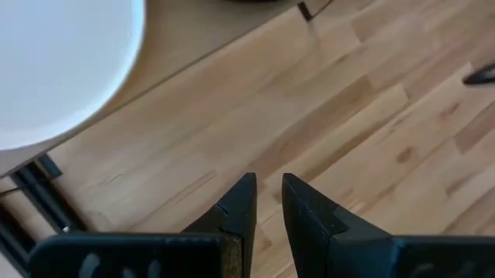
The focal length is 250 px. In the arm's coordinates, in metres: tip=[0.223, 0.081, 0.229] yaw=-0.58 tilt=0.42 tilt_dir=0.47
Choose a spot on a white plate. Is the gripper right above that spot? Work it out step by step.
White plate: at (54, 62)
Going straight down, the gripper lands at: (219, 157)
Gap right in the image ≈ -0.127 m
Gap up in the image ≈ 0.076 m
Image right, in the arm's axes = (cos(yaw), sin(yaw)) = (cos(-0.58), sin(-0.58)) = (0.836, -0.548)
Image up, in the arm's axes = (-sin(yaw), cos(yaw)) = (0.548, 0.836)
Move = gap right × image right + gap up × image up = -0.127 × (0.836, -0.548) + 0.076 × (0.548, 0.836) = (-0.065, 0.133) m
Goal = tip + move = (0.223, 0.081) + (-0.065, 0.133) = (0.158, 0.214) m
Length of the move = √((-0.065)² + 0.133²) = 0.148 m
Lined up (within 0.02 m)? 0.148 ≥ 0.02, so no
